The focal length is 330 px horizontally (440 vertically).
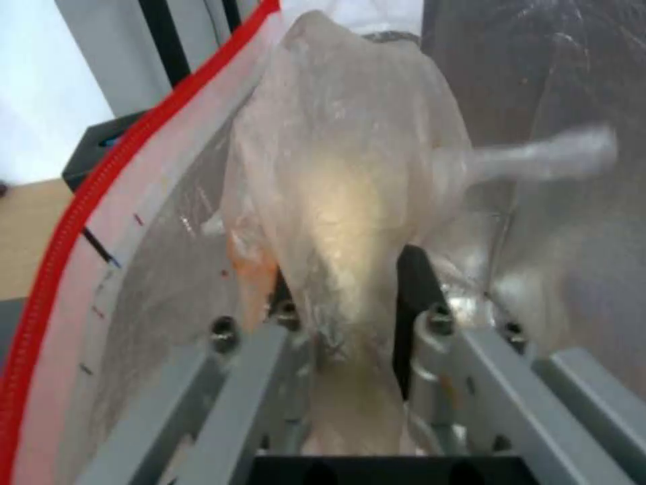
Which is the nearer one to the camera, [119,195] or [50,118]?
[119,195]

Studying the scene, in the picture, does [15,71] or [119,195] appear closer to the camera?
[119,195]

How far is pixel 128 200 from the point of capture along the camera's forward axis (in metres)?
0.153

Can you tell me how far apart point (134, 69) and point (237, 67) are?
2.337 feet

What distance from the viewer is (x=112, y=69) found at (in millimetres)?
665

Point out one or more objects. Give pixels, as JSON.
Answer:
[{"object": "clear bag", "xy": [349, 202]}]

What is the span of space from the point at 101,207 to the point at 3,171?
87.4 centimetres

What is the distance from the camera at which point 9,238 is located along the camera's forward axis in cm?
65.2

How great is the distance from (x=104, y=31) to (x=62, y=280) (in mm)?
690

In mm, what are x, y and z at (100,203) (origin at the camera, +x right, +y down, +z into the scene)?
(-101, -14, 146)

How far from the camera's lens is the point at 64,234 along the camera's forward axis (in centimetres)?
13.9

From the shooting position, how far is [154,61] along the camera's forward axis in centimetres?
79.6

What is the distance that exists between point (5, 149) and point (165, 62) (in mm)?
373

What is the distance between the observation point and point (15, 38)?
0.580 metres

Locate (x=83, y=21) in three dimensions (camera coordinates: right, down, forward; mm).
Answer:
(-449, -309, 601)

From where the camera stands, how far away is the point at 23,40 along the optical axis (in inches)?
22.90

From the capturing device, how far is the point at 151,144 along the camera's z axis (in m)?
0.153

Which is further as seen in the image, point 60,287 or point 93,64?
point 93,64
